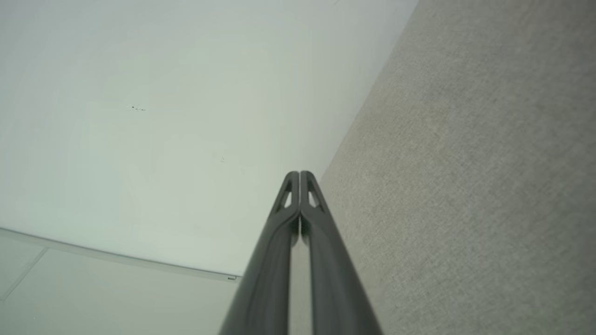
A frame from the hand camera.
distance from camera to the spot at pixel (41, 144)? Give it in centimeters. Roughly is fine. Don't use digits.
Sixty-five centimetres.

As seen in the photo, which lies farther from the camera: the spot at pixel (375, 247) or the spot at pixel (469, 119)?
The spot at pixel (375, 247).

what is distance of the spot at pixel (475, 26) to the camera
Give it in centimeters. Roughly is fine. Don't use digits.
Nineteen centimetres.

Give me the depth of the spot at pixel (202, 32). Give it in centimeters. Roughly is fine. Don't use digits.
Fifty-one centimetres.

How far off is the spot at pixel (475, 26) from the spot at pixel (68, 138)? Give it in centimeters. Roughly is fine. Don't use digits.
Ninety-five centimetres.

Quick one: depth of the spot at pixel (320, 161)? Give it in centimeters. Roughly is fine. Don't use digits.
Seventy centimetres.

